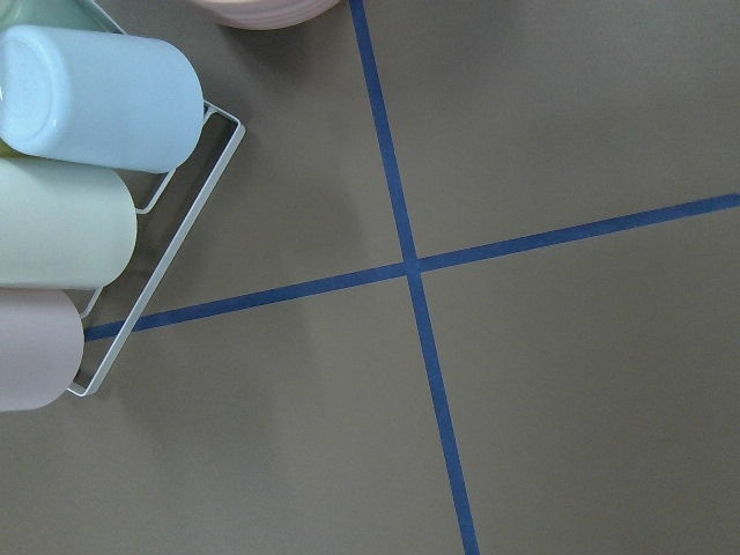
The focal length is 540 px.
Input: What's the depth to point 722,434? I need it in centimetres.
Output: It's roughly 36.6 centimetres from the lens.
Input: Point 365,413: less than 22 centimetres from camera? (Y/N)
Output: N
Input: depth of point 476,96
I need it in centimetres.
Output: Somewhere near 38.8 centimetres.
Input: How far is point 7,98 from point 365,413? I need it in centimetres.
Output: The distance is about 27.6 centimetres.
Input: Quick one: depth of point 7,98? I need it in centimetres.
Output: 24.7 centimetres or so.
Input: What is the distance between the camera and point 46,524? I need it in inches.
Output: The camera is 15.2 inches from point 46,524.
